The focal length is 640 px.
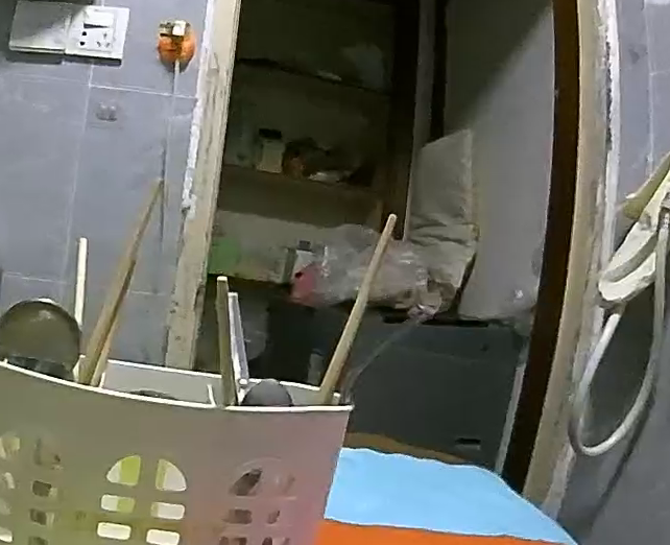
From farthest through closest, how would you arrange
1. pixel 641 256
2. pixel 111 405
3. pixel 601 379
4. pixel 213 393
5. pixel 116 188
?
1. pixel 601 379
2. pixel 641 256
3. pixel 116 188
4. pixel 213 393
5. pixel 111 405

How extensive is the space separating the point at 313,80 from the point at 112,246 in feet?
5.197

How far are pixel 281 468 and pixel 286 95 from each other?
7.041 ft

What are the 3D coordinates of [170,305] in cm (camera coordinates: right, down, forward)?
(-23.9, 4.7, 91.5)

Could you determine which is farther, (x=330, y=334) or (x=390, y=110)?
(x=390, y=110)

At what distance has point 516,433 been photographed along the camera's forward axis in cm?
122.3

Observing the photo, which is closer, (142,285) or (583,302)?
(142,285)

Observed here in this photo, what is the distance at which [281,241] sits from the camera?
2.301 metres

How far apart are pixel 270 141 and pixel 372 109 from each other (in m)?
0.412

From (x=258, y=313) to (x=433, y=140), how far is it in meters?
0.868

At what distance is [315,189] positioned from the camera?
2.326m

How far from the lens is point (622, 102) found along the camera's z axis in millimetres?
1139

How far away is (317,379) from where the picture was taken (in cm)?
141.8

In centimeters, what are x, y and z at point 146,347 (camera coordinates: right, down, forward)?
(-27.4, 10.8, 90.3)

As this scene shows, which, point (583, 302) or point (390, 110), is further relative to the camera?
point (390, 110)

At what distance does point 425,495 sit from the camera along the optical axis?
55.0 cm

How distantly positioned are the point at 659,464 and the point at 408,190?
1.450m

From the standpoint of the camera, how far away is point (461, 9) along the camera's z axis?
2093 mm

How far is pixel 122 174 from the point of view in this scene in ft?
2.902

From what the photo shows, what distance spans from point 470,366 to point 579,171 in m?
0.541

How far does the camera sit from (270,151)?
7.449 feet

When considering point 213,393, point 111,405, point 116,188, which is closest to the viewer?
point 111,405

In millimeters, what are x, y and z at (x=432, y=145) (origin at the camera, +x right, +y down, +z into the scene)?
(330, -412, 2053)
